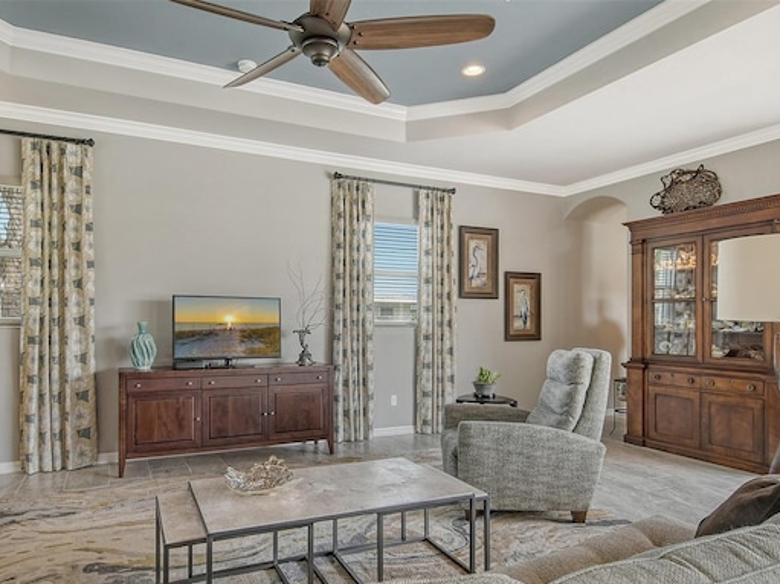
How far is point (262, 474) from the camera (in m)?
2.33
